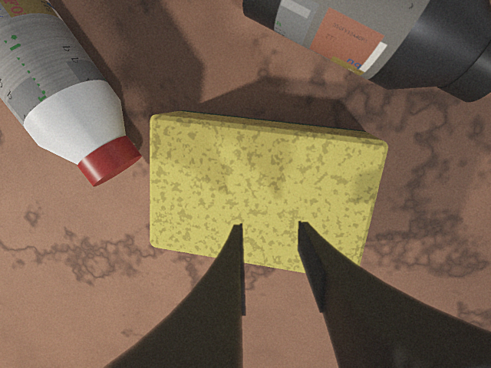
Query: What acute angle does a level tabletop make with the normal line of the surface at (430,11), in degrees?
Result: 89
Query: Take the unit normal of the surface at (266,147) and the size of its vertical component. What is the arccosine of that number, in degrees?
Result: 0
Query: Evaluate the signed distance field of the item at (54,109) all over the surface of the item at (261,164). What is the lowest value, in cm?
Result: 1.3
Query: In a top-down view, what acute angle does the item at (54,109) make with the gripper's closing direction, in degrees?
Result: 58
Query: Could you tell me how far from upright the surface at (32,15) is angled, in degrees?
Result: 27
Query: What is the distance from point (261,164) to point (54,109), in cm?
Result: 9.7
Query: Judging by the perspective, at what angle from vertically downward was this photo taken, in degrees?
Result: 19
